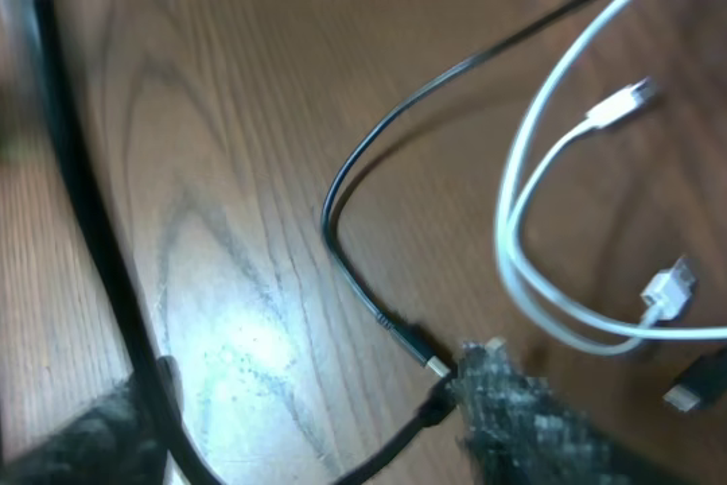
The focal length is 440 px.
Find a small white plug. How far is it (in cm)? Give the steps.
Pixel: (667, 294)
Endpoints: (655, 306), (691, 274)
Span in pixels = √((691 - 655)² + (306 - 274)²) = 48 px
Physical span ≈ 2.0 cm
Distance = focal length × physical span / span in pixels = 440 × 2.0 / 48 = 18.3 cm
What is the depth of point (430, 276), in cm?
21.6
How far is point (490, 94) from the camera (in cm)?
22.8
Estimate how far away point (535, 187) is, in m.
0.210
